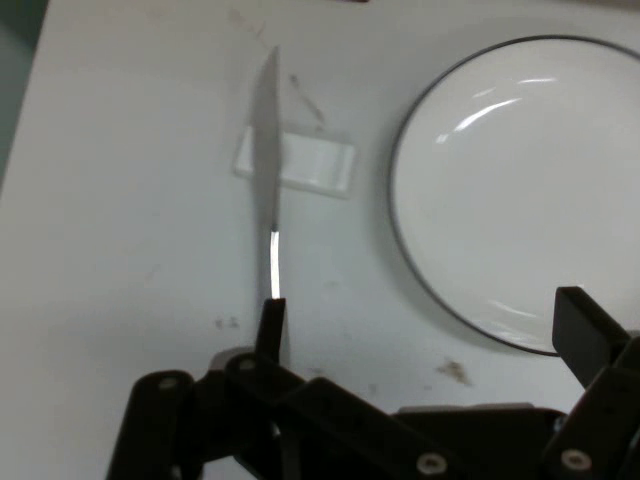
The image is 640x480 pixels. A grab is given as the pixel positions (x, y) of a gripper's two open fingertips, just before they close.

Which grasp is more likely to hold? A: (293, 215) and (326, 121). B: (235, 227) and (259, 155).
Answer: A

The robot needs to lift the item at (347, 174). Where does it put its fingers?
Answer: [[285, 204], [308, 126]]

